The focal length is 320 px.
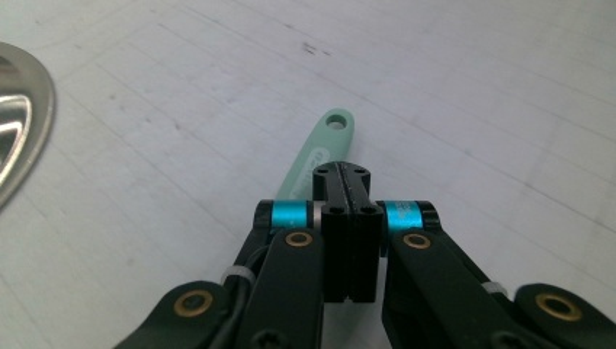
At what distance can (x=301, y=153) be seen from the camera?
112mm

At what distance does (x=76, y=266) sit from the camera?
0.106 metres

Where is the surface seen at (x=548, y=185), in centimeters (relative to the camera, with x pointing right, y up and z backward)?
(8.9, -0.4, -11.5)

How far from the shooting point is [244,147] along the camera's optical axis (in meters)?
0.129

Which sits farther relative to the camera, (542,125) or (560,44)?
(560,44)

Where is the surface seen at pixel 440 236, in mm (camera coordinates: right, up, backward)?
(31, -14, -74)

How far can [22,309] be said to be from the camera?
0.328 ft

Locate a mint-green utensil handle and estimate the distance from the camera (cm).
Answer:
(320, 154), 10.6 cm

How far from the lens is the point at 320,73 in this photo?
0.148 m

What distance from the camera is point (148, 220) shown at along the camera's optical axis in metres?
0.114

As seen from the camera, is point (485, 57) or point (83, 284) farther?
point (485, 57)

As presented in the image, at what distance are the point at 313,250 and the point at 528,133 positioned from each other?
11.4cm

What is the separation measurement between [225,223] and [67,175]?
0.230 ft

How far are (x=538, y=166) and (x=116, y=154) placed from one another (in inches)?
6.57

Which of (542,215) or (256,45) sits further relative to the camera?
(256,45)

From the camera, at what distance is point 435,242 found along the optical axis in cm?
6.6

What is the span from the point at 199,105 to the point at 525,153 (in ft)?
0.449

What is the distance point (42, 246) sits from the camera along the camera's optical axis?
0.362 feet
